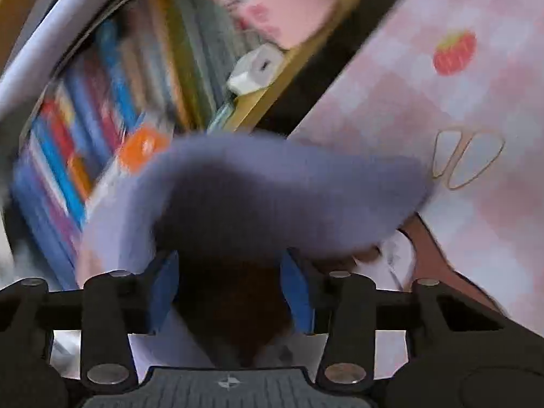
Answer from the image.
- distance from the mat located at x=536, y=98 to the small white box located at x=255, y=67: 275 millimetres
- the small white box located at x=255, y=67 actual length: 64 millimetres
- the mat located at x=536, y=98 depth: 138 millimetres
